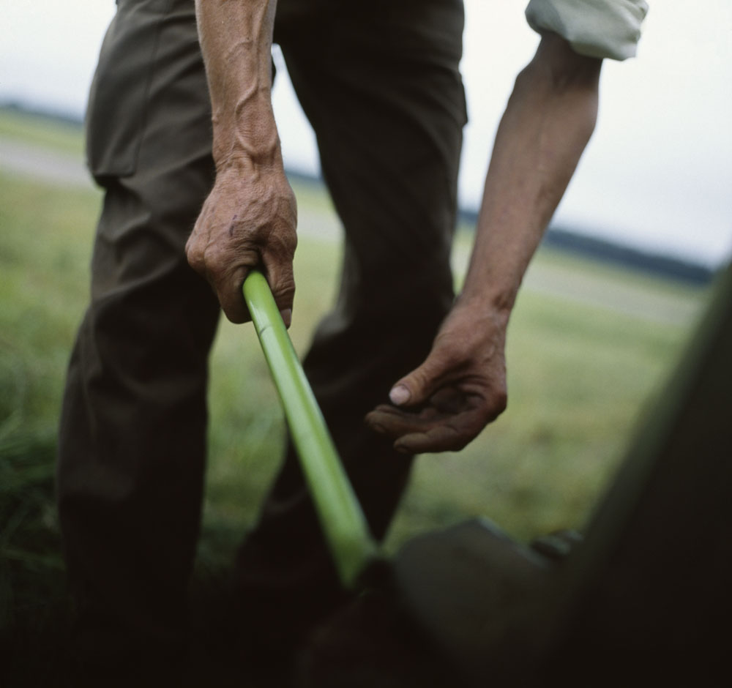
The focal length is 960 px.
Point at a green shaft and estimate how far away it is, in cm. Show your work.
Position in the image: (312, 437)
Opposite edges: (250, 272), (360, 571)
Span in pixels = sqrt((360 - 250)^2 + (571 - 272)^2) = 319 px
Real span ≈ 27.0 cm
Depth = focal length * real span / span in pixels = 960 * 27.0 / 319 = 81.3 cm
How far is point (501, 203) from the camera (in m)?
1.204
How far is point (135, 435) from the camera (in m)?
1.117
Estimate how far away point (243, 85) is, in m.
1.023
